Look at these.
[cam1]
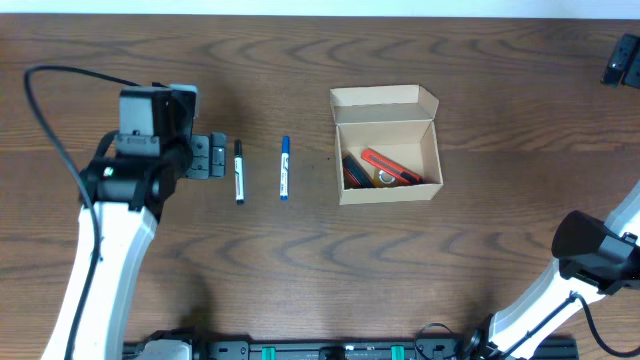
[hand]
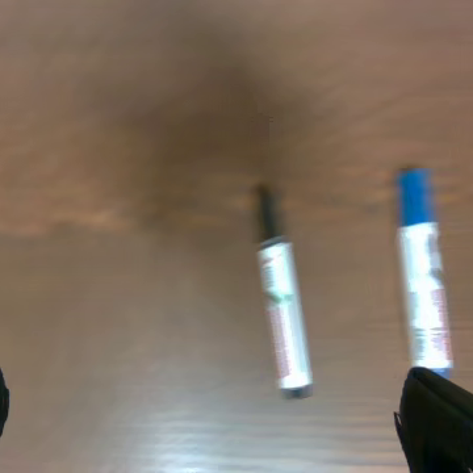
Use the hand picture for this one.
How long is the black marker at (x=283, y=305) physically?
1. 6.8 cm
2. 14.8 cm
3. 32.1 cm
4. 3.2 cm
2
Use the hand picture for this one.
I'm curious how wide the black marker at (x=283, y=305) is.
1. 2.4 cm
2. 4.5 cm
1
